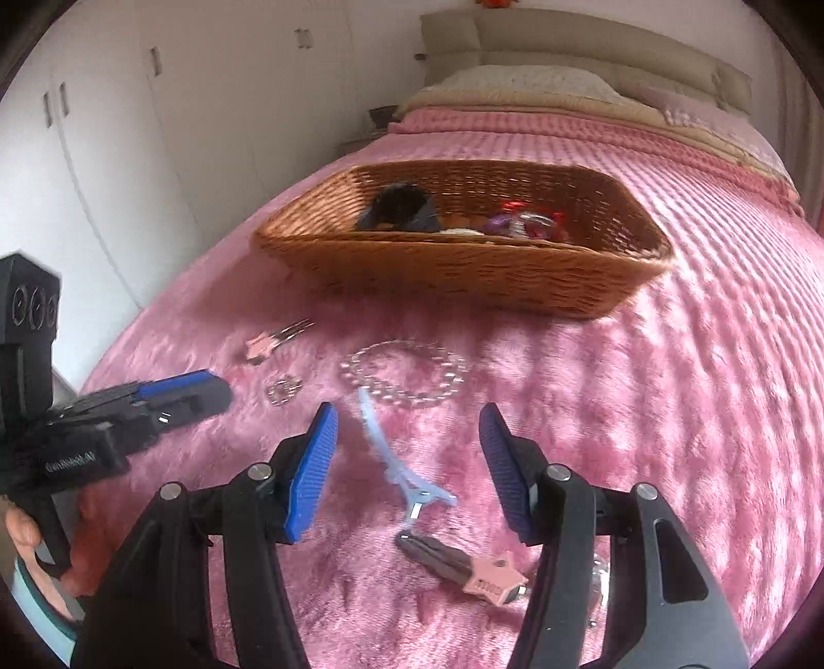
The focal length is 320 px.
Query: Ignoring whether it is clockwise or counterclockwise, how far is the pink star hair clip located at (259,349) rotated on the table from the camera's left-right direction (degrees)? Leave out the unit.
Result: 57
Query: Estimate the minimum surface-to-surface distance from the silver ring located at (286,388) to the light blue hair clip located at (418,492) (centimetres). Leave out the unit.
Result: 4.3
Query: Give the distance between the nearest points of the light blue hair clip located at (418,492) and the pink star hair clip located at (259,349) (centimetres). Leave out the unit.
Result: 7.6
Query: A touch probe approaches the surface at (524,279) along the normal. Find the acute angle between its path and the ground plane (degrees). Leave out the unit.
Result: 24
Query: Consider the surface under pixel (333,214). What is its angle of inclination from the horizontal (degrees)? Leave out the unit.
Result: 74
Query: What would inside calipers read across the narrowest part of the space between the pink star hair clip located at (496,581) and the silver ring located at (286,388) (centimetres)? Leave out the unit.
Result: 10.2
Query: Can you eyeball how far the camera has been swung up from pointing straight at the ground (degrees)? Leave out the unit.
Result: 46
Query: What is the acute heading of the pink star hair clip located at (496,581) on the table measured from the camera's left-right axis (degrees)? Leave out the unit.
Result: 32
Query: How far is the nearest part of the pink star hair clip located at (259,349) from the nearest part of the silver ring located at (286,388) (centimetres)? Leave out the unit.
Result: 2.1
